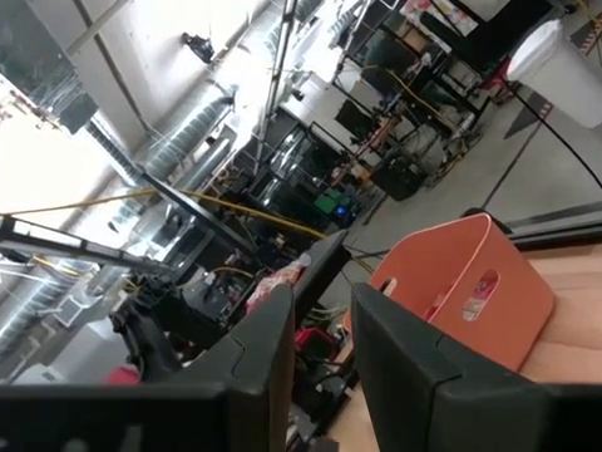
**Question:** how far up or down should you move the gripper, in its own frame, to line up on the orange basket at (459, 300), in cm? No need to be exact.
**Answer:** 16 cm down

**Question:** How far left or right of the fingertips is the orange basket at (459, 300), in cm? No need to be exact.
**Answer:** 16 cm right

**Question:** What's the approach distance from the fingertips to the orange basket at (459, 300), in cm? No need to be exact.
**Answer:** 27 cm

